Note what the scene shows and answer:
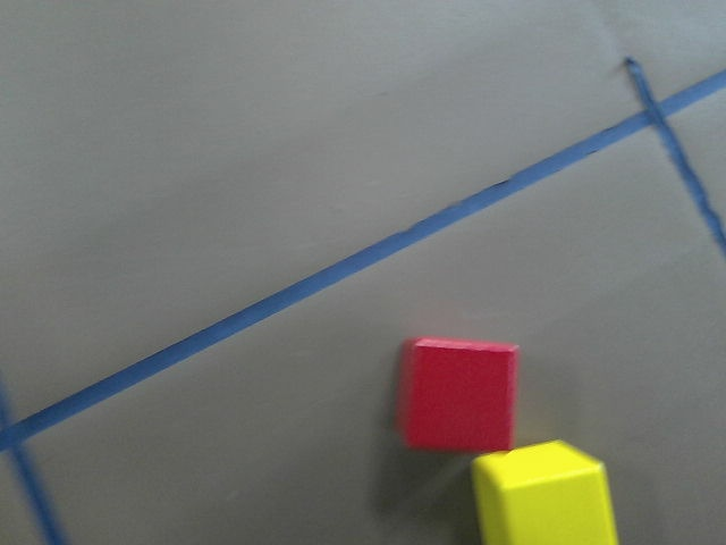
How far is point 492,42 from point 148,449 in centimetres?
30.5

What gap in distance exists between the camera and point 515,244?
306 mm

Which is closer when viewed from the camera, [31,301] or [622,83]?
[31,301]

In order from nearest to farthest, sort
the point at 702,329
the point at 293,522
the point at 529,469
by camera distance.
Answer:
the point at 529,469, the point at 293,522, the point at 702,329

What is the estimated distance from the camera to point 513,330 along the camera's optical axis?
0.986ft

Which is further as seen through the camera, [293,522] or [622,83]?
[622,83]

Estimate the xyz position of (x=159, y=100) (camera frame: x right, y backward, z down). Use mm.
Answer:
(-117, -303, -100)

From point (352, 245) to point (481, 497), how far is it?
0.152 meters

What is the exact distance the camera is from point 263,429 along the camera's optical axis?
0.946ft

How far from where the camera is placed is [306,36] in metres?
0.311

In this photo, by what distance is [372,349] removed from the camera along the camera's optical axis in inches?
11.64

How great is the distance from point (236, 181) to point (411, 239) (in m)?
0.105

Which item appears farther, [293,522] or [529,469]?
[293,522]

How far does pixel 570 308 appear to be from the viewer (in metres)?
0.303

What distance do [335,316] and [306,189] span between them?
0.075 meters

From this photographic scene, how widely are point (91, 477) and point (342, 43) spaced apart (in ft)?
0.919

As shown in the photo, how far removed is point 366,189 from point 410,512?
181mm

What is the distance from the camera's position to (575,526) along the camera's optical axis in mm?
242

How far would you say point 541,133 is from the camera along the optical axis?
1.028 ft

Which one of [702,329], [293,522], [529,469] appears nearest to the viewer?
[529,469]

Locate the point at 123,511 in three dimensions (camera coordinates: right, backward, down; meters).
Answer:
(-0.128, -0.280, 0.125)

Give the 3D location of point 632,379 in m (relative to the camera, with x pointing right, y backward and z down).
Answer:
(0.154, -0.301, 0.059)

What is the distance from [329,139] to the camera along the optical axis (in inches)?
12.05
